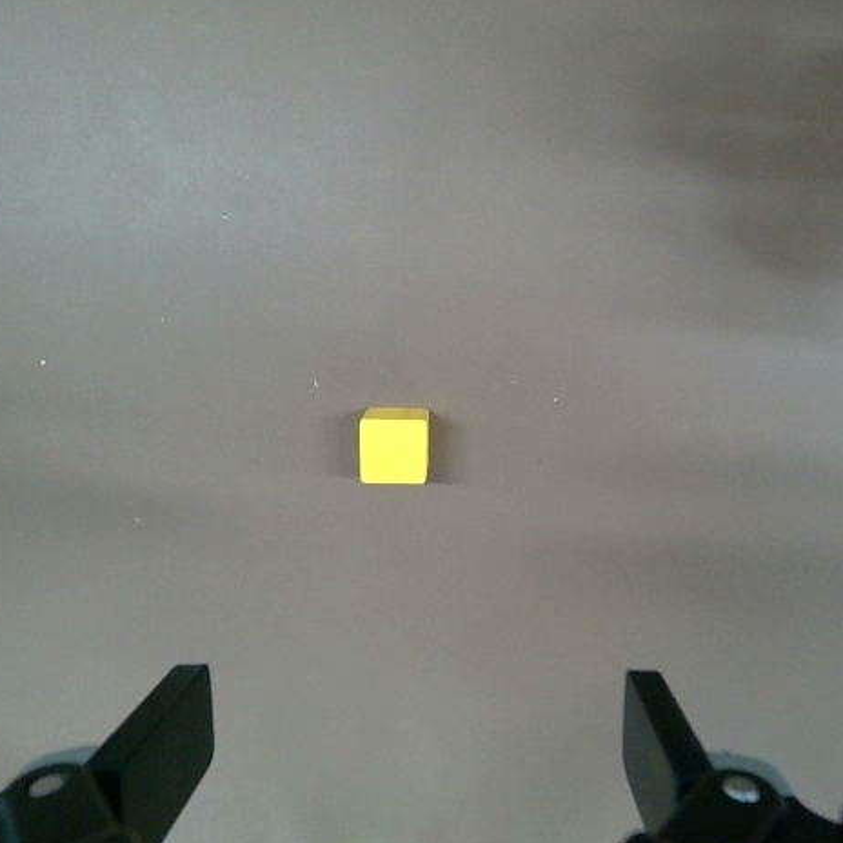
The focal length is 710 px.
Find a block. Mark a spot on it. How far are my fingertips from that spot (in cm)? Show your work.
Where the fingertips would meet: at (425, 687), depth ~ 16.4 cm
Block: at (391, 433), depth ~ 51.8 cm
Forward = object depth - fingertip depth = 51.8 - 16.4 = 35.4 cm
Right of the fingertips ~ -4.8 cm
Down from the fingertips ~ -5.8 cm
Distance = sqrt(forward**2 + right**2 + down**2) = sqrt(35.4**2 + (-4.8)**2 + (-5.8)**2) = 36.2 cm
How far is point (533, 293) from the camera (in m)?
0.545
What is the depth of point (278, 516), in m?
0.588
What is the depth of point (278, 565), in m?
0.598
